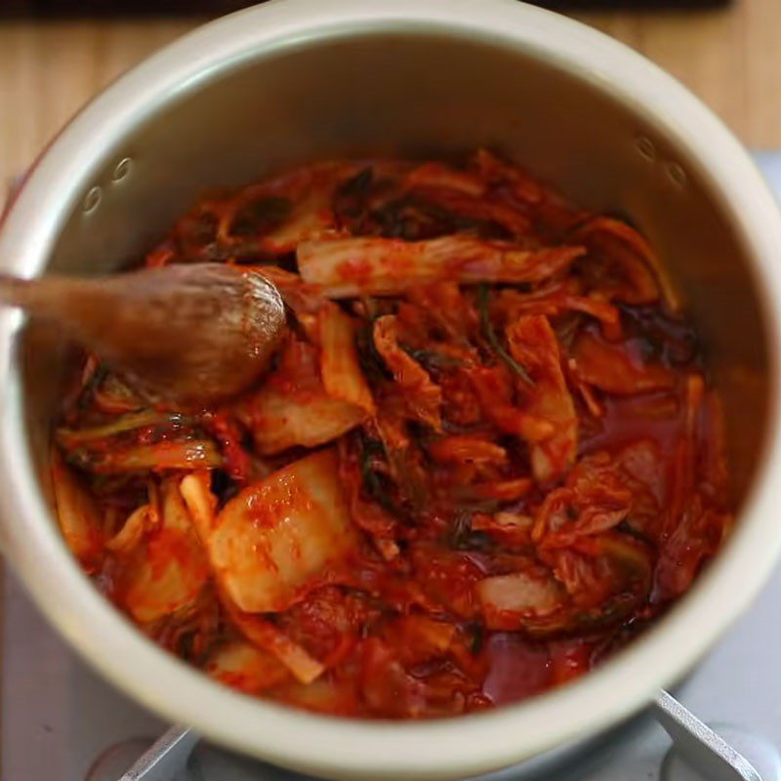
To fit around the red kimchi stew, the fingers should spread nineteen centimetres.
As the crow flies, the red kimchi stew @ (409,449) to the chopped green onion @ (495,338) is four centimetres.
